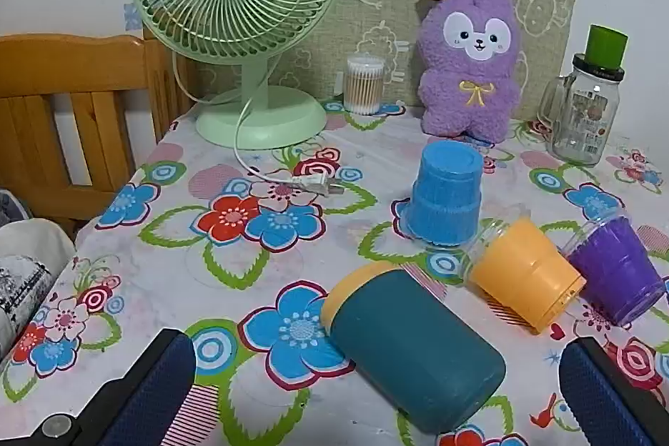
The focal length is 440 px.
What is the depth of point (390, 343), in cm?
24.3
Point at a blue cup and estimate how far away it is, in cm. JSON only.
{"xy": [442, 195], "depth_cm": 35.9}
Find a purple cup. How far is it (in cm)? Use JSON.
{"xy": [620, 270], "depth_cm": 30.9}
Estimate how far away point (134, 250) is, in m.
0.347
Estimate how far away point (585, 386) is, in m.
0.093
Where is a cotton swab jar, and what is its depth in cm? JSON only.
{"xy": [362, 84], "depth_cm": 59.5}
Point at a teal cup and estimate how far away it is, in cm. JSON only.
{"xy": [416, 348], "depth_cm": 23.8}
